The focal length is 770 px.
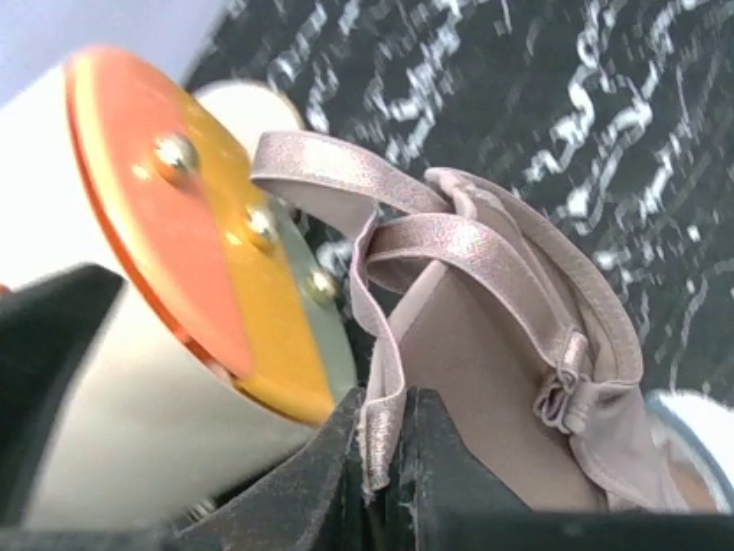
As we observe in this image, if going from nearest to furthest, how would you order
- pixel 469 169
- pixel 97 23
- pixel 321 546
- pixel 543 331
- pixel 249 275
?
pixel 321 546
pixel 543 331
pixel 249 275
pixel 469 169
pixel 97 23

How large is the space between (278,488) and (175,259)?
0.263 metres

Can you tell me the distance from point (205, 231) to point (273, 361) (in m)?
0.072

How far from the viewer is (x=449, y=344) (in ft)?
0.527

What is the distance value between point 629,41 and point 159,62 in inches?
17.81

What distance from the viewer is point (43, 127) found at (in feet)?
1.188

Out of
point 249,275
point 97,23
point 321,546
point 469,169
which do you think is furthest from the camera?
point 97,23

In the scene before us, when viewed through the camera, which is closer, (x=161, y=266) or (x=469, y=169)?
(x=161, y=266)

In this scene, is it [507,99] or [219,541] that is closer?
[219,541]

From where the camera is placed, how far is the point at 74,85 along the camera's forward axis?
0.370 m

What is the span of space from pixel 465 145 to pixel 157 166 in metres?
0.268

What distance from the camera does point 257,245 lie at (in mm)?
434

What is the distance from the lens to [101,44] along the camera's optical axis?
2.364ft

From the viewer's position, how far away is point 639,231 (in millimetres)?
483

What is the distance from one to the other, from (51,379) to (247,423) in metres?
0.207

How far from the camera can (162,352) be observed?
1.093 ft

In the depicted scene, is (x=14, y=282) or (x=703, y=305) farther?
(x=703, y=305)

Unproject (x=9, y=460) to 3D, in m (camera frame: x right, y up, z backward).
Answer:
(-0.075, -0.039, -0.166)

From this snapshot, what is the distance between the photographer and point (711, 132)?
0.489 meters

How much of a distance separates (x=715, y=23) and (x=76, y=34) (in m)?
0.529

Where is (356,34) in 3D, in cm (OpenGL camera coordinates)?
(-0.8, 20.8, -67.6)

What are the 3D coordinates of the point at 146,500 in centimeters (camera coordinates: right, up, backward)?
(-10.8, -11.2, -38.1)

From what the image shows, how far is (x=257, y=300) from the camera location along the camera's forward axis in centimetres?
39.7
